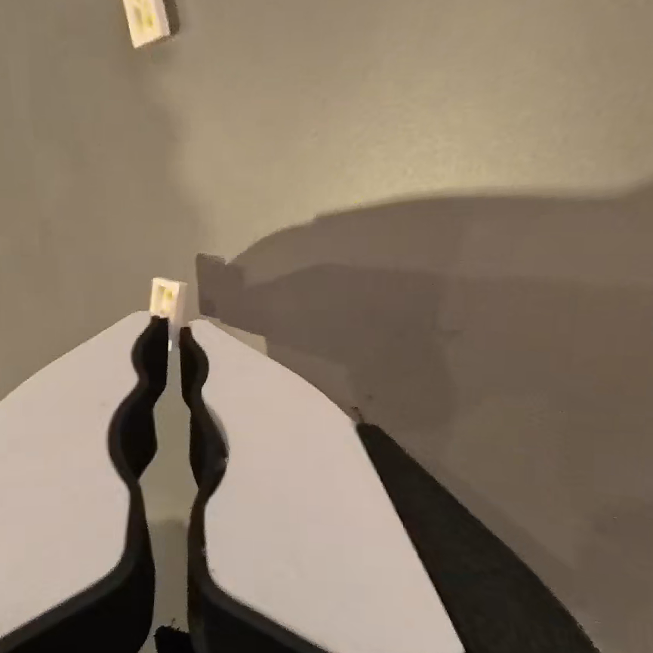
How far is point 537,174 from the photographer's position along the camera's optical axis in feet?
0.37

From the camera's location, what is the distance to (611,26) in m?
0.10

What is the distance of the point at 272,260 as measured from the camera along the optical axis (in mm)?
138

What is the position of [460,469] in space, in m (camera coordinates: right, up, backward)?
(0.026, -0.030, -0.136)

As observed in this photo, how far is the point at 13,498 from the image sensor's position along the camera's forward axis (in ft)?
0.23

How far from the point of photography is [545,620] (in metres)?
0.07

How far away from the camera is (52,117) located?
5.98 inches

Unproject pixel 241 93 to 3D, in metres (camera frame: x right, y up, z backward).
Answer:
(-0.019, 0.047, -0.128)

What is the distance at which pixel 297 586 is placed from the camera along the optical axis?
0.228ft

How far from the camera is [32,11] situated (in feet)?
0.47

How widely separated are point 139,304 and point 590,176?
0.346 feet
